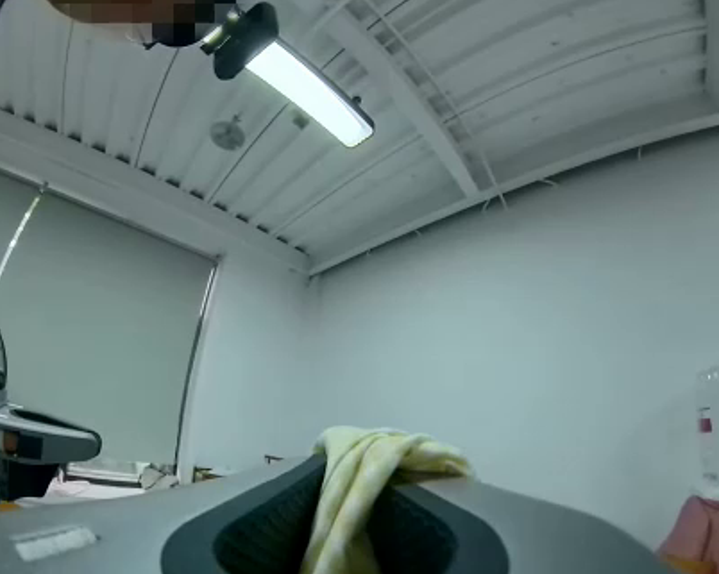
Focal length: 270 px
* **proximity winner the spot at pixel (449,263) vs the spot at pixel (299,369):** The spot at pixel (449,263)
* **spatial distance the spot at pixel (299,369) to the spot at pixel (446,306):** 1.58 m
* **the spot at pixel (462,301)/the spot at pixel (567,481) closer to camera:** The spot at pixel (567,481)
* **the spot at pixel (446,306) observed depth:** 1.80 m
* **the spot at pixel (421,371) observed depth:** 1.73 m
